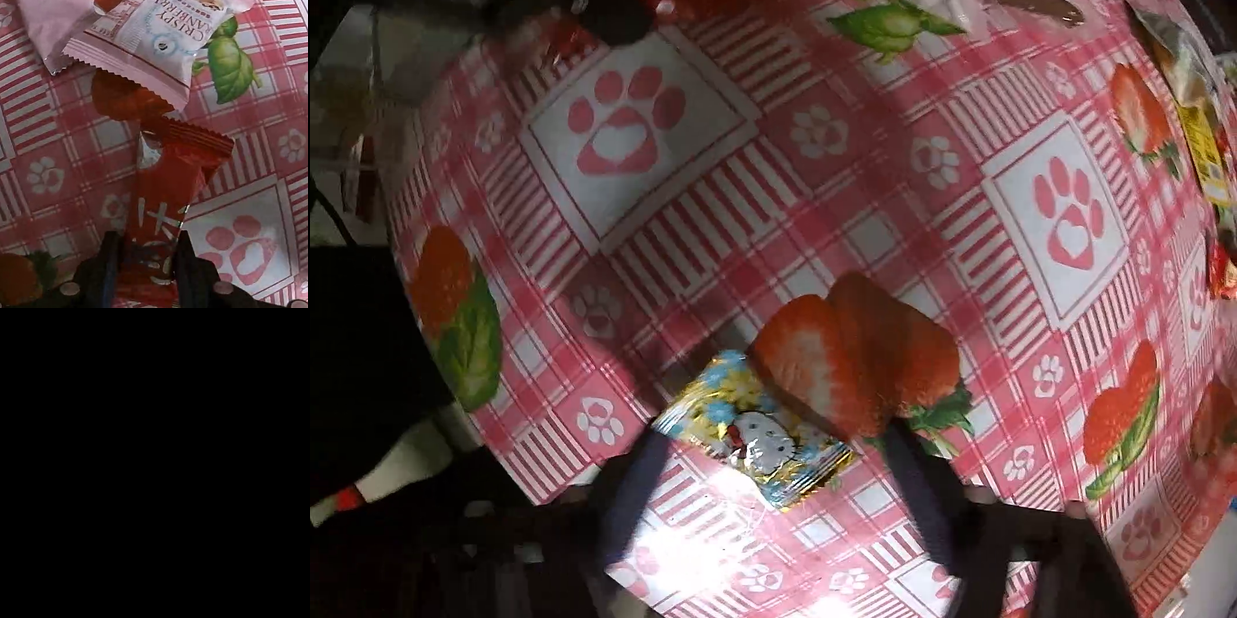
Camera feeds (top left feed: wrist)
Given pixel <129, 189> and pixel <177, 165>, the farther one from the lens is pixel <129, 189>.
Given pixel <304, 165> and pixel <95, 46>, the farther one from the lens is pixel <304, 165>.
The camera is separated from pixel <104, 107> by 11.6 centimetres.
